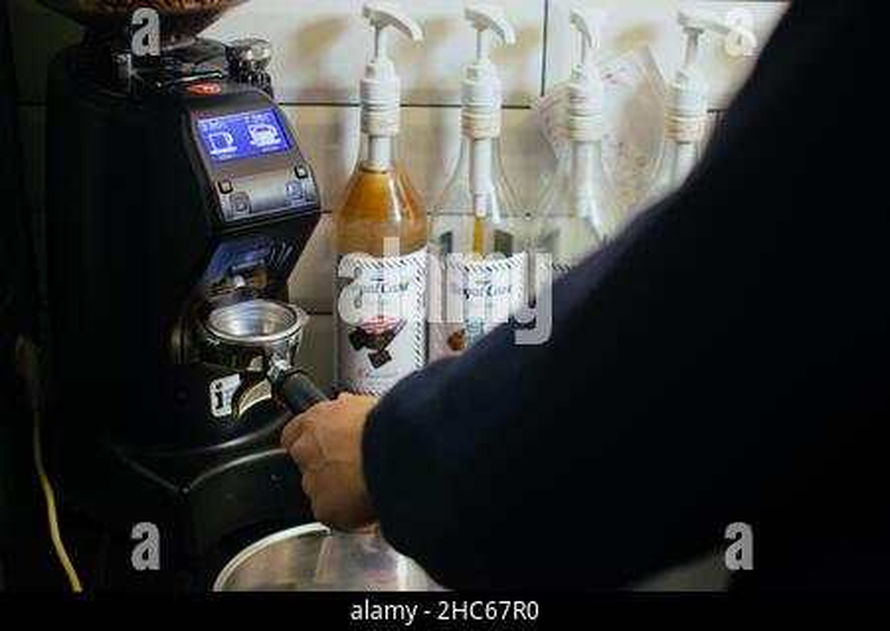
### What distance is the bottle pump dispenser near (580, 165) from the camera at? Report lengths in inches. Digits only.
68.8

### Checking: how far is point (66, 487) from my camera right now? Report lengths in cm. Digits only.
165.8

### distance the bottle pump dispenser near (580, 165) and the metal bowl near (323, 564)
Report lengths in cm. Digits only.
41.3

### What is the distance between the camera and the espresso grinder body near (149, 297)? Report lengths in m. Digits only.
1.555

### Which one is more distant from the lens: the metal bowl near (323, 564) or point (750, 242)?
metal bowl near (323, 564)

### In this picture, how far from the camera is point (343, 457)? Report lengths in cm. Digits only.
140.0

